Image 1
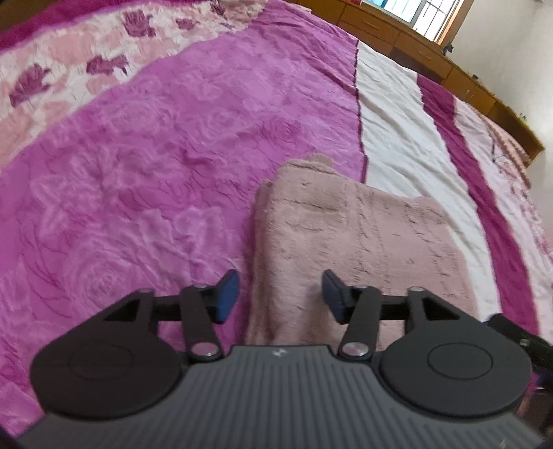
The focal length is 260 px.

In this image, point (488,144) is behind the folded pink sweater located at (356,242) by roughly 58.5 cm.
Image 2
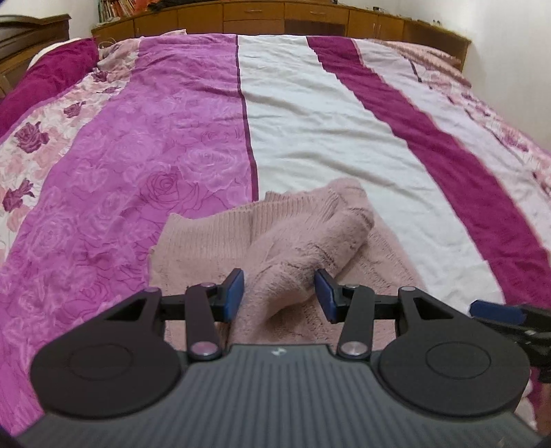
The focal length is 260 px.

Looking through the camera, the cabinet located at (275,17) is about 176.3 cm away.
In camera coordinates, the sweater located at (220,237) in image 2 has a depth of 27.1 cm.
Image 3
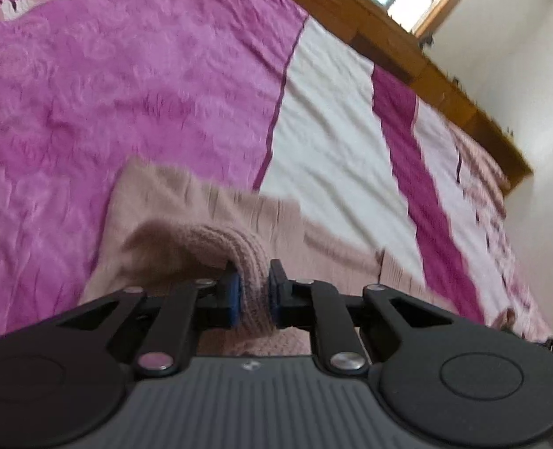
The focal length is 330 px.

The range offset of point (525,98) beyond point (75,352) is 200.1 cm.
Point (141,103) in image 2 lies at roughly 55.5 cm from the camera.
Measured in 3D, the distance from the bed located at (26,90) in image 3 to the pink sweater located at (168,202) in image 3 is 19.0 cm.
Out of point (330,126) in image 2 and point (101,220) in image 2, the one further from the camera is point (330,126) in image 2.
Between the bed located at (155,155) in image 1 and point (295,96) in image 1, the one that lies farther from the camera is point (295,96) in image 1.
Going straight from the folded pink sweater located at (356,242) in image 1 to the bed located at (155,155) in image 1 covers 21.6 cm.
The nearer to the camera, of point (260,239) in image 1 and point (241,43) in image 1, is point (260,239) in image 1.
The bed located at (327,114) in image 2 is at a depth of 49.9 cm.
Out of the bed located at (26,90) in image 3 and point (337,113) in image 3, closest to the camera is the bed located at (26,90) in image 3.
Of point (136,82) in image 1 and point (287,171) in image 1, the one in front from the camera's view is point (287,171) in image 1.
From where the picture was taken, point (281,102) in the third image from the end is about 41.4 cm away.
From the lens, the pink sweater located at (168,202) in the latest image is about 25.1 cm away.
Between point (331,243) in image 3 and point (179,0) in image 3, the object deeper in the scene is point (179,0) in image 3.
